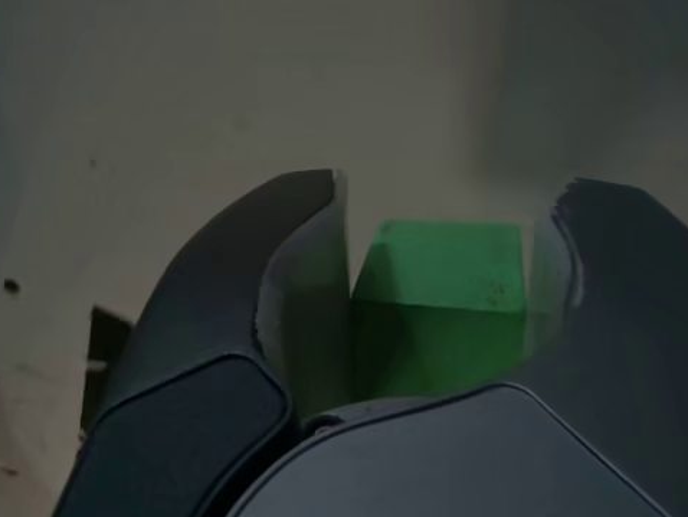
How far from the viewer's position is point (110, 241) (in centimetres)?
22.8

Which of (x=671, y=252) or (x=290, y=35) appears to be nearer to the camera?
(x=671, y=252)

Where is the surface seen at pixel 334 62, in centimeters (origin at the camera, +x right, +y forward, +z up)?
(-0.3, 17.0, 6.0)

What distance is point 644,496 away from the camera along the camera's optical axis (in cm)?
5.2

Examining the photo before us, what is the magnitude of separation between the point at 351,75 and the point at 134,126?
83mm

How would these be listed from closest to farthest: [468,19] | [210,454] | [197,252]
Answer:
[210,454] < [197,252] < [468,19]

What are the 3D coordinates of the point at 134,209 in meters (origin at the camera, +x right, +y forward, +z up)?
(-0.081, 0.217, 0.019)

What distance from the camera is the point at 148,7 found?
177 mm

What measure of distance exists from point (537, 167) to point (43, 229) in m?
0.196

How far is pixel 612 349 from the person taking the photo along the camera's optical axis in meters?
0.065

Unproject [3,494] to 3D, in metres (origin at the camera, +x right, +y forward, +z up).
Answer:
(-0.204, 0.341, -0.141)

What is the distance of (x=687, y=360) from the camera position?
2.49 inches

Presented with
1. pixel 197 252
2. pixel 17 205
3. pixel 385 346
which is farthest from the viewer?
pixel 17 205

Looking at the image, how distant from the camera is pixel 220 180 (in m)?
0.201

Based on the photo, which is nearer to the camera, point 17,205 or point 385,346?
point 385,346

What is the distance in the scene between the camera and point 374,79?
17.0cm

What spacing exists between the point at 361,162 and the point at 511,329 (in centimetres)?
9.1

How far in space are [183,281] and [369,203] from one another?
112mm

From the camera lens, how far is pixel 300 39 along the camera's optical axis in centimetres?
17.0

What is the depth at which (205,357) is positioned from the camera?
0.074 m

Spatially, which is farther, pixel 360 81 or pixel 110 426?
pixel 360 81

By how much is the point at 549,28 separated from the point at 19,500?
1.234 ft

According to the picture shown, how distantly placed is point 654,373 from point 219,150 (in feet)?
0.532
